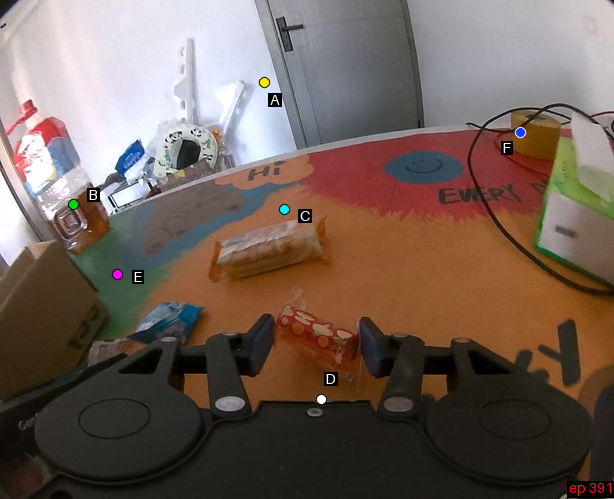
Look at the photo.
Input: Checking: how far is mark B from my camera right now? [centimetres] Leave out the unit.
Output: 34.3
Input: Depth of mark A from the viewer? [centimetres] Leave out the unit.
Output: 152.3
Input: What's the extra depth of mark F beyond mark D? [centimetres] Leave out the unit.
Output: 13.9
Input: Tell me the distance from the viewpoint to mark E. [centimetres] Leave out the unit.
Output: 30.0
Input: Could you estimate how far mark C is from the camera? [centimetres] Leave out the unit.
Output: 31.2
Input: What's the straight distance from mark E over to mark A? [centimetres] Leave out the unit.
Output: 163.1
